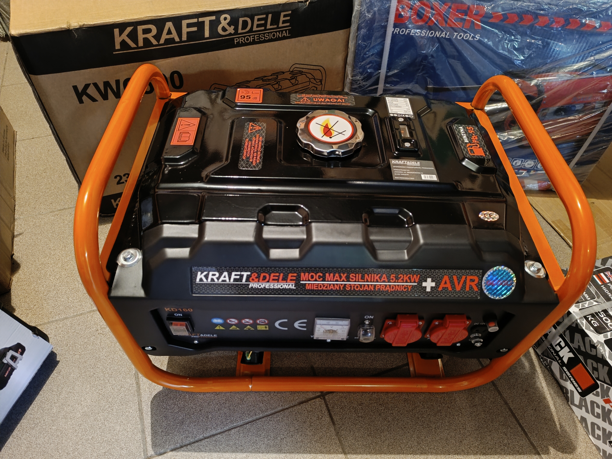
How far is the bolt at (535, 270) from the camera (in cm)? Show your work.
Edge pixels: (524, 266), (546, 272)
Real size: about 2.8 cm
Apparent size = sqrt((546 - 524)^2 + (272 - 266)^2) = 23 px
Focal length: about 420 px
Distance from the camera = focal length * real size / apparent size = 420 * 2.8 / 23 = 51.1 cm
